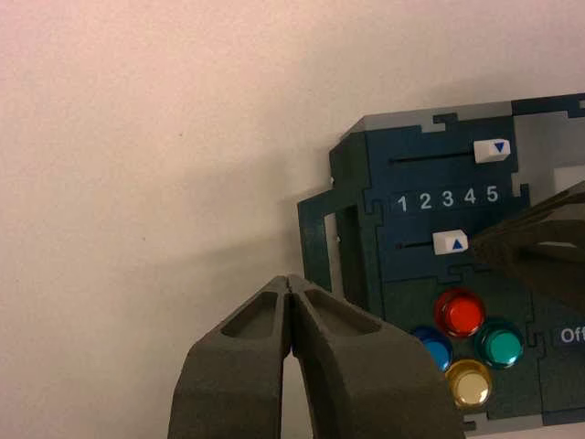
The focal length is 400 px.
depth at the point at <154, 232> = 331 millimetres.
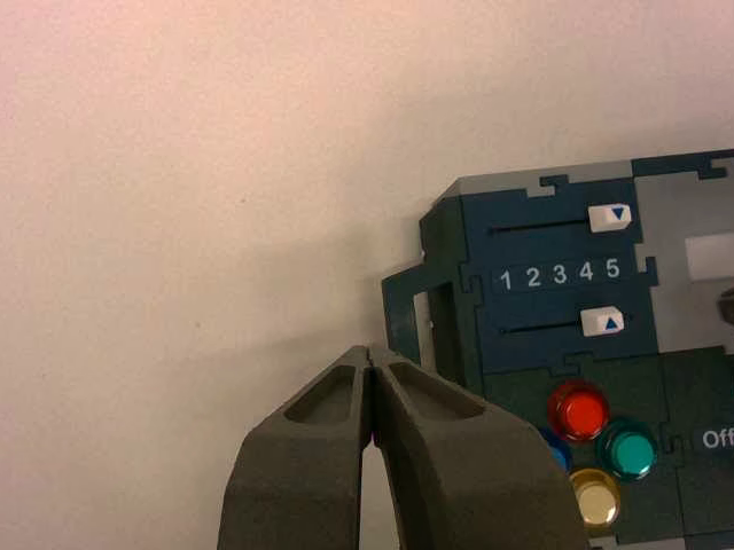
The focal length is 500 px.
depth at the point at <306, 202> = 358 millimetres.
